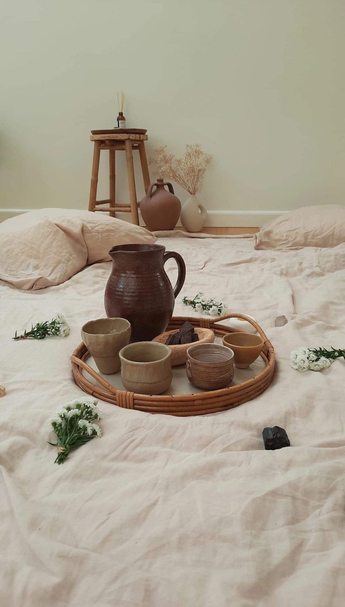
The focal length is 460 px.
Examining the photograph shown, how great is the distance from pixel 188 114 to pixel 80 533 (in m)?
3.28

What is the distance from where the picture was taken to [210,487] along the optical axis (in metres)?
0.64

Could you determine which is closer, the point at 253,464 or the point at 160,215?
the point at 253,464

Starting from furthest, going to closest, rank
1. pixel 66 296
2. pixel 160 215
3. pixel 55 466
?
pixel 160 215, pixel 66 296, pixel 55 466

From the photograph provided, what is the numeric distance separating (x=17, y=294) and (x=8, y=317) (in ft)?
1.14

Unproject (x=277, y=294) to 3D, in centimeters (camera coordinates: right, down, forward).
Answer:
(37, -3, 162)

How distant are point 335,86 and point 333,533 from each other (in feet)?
10.9

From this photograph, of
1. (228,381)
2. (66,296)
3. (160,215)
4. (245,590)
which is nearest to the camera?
(245,590)

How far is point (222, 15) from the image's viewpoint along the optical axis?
320 centimetres

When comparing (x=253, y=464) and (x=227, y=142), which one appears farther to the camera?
(x=227, y=142)

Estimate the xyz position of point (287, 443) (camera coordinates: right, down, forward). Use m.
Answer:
(0.19, 0.23, 0.74)

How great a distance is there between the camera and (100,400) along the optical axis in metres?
0.83

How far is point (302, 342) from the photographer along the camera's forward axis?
1.15 m

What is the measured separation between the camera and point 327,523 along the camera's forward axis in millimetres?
590

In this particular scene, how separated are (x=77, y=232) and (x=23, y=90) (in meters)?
2.13

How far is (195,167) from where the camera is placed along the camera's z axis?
331cm

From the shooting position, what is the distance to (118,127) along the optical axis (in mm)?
3305

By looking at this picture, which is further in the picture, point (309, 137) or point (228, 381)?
point (309, 137)

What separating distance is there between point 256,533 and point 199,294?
968 mm

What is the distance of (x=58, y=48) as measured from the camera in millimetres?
3418

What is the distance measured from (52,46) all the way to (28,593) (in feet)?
12.3

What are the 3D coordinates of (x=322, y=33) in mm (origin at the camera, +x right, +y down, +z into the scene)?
(1028, -1850, 3139)

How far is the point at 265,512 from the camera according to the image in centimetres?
60
